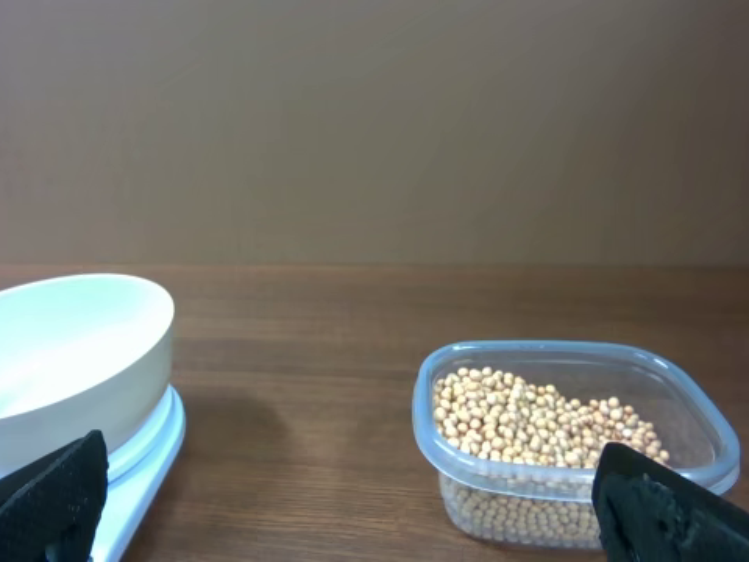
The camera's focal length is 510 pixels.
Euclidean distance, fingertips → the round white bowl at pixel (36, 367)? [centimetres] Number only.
36.0

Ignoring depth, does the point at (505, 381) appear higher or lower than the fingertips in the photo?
higher

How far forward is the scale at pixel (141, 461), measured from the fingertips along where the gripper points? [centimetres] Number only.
16.6

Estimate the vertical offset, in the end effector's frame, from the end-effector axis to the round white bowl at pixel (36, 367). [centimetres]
14.0 down

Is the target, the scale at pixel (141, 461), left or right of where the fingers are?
left

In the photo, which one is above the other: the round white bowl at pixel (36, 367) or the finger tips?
the round white bowl at pixel (36, 367)

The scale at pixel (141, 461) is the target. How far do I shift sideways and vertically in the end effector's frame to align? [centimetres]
13.2 left, 16.2 down

